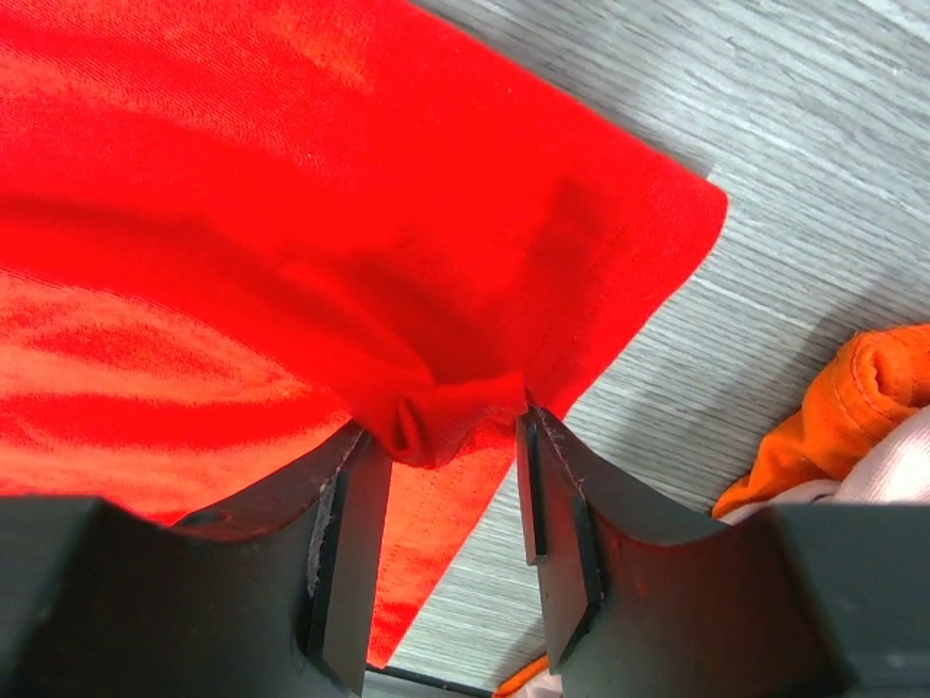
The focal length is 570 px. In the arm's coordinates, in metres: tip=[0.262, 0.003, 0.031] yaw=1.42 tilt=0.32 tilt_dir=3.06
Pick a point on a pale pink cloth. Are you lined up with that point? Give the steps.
Pale pink cloth: pixel (892, 473)
Where the gripper would land: (457, 408)
Offset right in the picture ≈ 0.102 m
Offset up in the picture ≈ 0.000 m
Picture right, in the arm's axes = (cos(yaw), sin(yaw)) = (cos(1.42), sin(1.42)) = (0.150, 0.989)
Picture up, in the arm's axes = (-sin(yaw), cos(yaw)) = (-0.989, 0.150)
Move = offset right · picture right + offset up · picture up = 0.102 · (0.150, 0.989) + 0.000 · (-0.989, 0.150) = (0.015, 0.101) m
Goal = tip + move = (0.262, 0.003) + (0.015, 0.101) = (0.277, 0.104) m
Distance to move = √(0.015² + 0.101²) = 0.102 m
Lined up (within 0.02 m)? 0.102 ≥ 0.02, so no
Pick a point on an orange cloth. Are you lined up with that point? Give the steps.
Orange cloth: pixel (874, 386)
Where the gripper would land: (457, 408)
Offset right in the picture ≈ 0.101 m
Offset up in the picture ≈ 0.015 m
Picture right, in the arm's axes = (cos(yaw), sin(yaw)) = (cos(1.42), sin(1.42)) = (0.150, 0.989)
Picture up, in the arm's axes = (-sin(yaw), cos(yaw)) = (-0.989, 0.150)
Move = offset right · picture right + offset up · picture up = 0.101 · (0.150, 0.989) + 0.015 · (-0.989, 0.150) = (0.000, 0.102) m
Goal = tip + move = (0.262, 0.003) + (0.000, 0.102) = (0.262, 0.105) m
Distance to move = √(0.000² + 0.102²) = 0.102 m
Lined up (within 0.02 m)? 0.102 ≥ 0.02, so no
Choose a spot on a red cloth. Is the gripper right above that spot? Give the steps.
Red cloth: pixel (288, 217)
Where the gripper would land: (457, 408)
Offset right in the picture ≈ -0.042 m
Offset up in the picture ≈ 0.047 m
Picture right, in the arm's axes = (cos(yaw), sin(yaw)) = (cos(1.42), sin(1.42)) = (0.150, 0.989)
Picture up, in the arm's axes = (-sin(yaw), cos(yaw)) = (-0.989, 0.150)
Move = offset right · picture right + offset up · picture up = -0.042 · (0.150, 0.989) + 0.047 · (-0.989, 0.150) = (-0.053, -0.034) m
Goal = tip + move = (0.262, 0.003) + (-0.053, -0.034) = (0.209, -0.031) m
Distance to move = √((-0.053)² + (-0.034)²) = 0.063 m
Lined up (within 0.02 m)? 0.063 ≥ 0.02, so no
